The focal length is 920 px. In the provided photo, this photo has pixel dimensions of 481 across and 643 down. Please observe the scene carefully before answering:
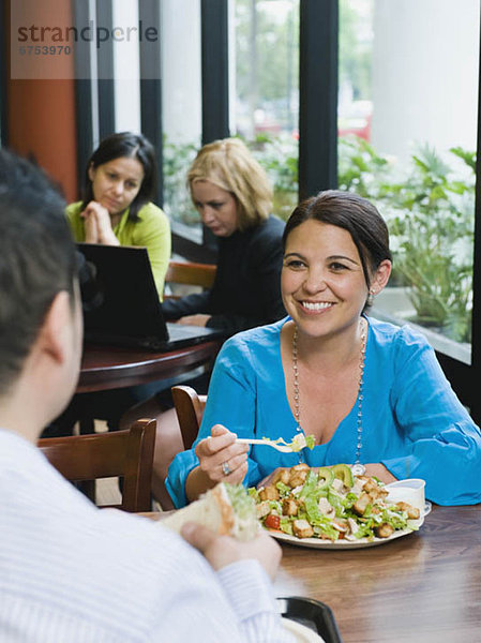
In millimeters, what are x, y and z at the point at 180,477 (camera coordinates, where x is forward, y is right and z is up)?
(1790, -117, -303)

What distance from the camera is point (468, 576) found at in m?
1.37

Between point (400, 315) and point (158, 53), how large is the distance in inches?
147

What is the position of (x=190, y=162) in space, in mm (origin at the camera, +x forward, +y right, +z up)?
(5746, -314, 992)

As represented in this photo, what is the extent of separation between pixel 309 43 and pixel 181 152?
242 centimetres

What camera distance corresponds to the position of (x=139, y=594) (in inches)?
28.2

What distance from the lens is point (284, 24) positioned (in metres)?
4.07

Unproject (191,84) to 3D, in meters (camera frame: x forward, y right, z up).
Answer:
(5.65, -0.30, 1.46)

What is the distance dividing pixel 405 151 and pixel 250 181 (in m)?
0.62

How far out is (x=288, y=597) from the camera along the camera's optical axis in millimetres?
1245

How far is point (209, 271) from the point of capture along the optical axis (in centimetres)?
403

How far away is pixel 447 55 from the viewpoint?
288 centimetres

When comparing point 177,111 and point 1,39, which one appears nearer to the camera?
point 177,111

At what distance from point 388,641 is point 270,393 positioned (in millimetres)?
836

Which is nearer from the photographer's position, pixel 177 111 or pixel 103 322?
pixel 103 322

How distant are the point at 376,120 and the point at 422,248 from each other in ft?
1.99

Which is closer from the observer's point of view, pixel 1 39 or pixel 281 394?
pixel 281 394

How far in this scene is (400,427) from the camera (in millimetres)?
1992

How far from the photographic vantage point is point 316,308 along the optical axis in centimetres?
198

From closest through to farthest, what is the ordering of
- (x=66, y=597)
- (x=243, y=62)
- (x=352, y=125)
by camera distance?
(x=66, y=597), (x=352, y=125), (x=243, y=62)

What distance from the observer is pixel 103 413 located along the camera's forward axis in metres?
3.46

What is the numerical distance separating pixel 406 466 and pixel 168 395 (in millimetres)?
1673

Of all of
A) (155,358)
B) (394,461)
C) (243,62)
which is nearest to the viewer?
(394,461)
